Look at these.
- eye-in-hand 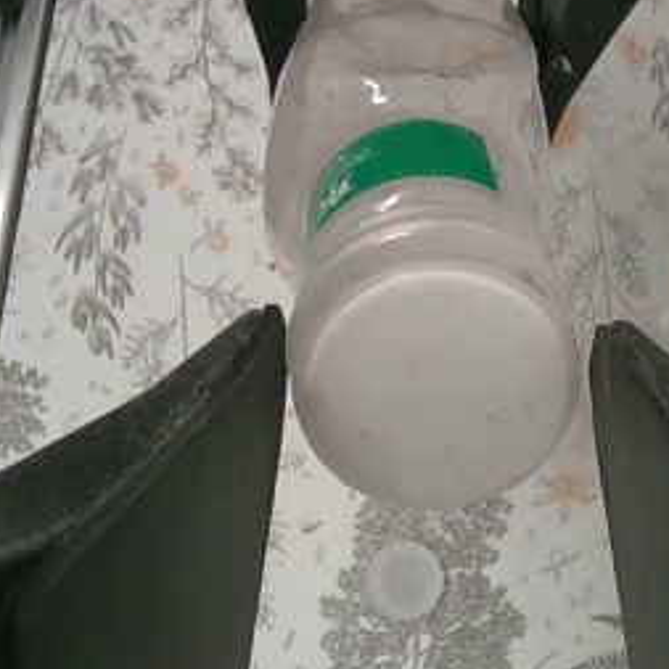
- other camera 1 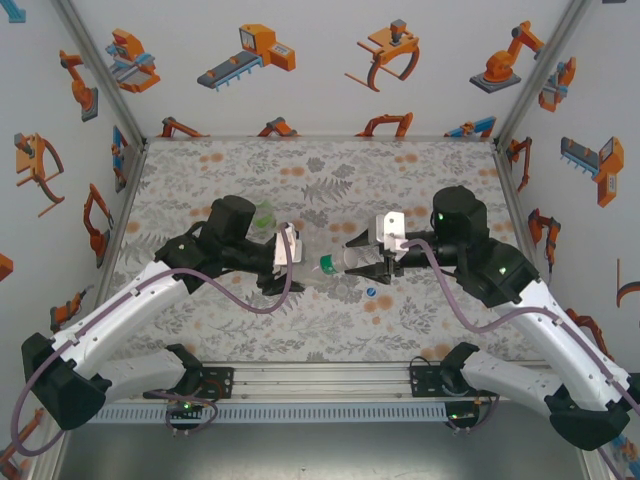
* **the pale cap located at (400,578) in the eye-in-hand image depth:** 440 mm
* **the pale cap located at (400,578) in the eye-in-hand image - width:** 33 mm
